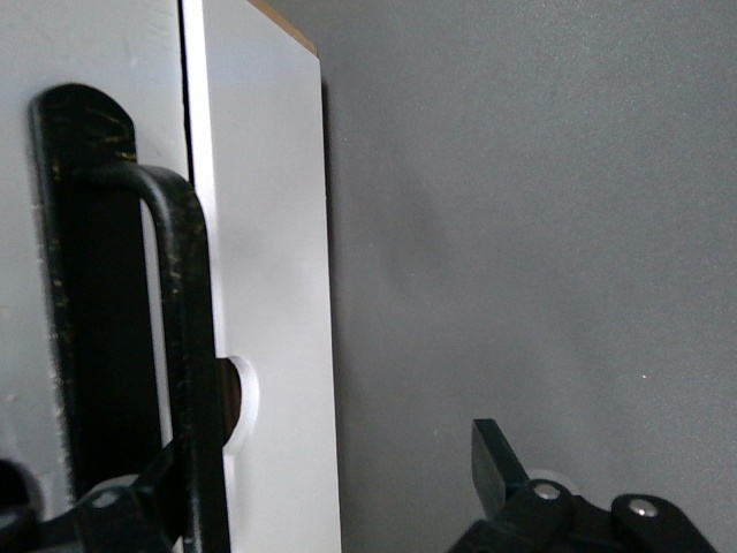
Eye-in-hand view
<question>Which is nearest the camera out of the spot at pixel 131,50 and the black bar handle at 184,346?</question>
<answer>the black bar handle at 184,346</answer>
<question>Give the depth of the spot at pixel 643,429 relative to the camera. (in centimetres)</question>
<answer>23.2 cm</answer>
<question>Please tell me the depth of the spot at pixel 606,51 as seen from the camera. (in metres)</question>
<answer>0.216 m</answer>
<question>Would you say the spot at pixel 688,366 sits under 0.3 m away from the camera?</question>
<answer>yes</answer>
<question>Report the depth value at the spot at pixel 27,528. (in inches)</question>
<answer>3.8 in</answer>
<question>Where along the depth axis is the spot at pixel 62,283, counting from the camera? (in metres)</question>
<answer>0.113 m</answer>
